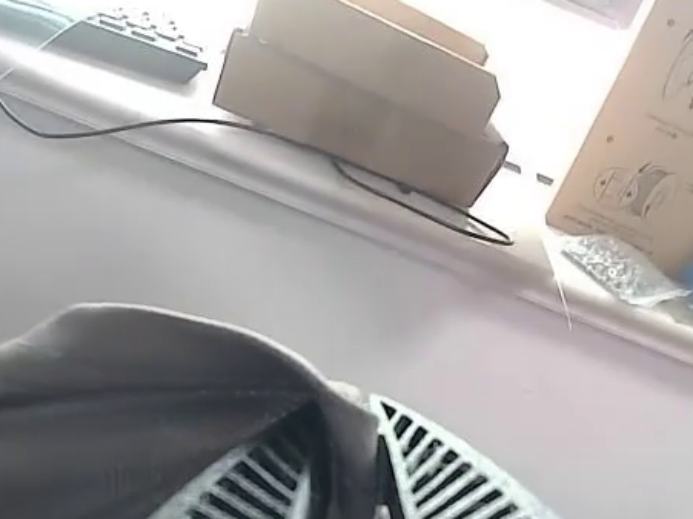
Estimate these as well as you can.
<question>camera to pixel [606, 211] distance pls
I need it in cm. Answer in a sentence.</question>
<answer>It's roughly 53.0 cm from the lens.</answer>
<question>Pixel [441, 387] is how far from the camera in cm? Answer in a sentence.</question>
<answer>The camera is 53.7 cm from pixel [441, 387].</answer>
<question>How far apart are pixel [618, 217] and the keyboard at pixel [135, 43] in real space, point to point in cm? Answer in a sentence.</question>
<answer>It's about 38.1 cm.</answer>
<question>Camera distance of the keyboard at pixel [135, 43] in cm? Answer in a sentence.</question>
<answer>The camera is 52.5 cm from the keyboard at pixel [135, 43].</answer>
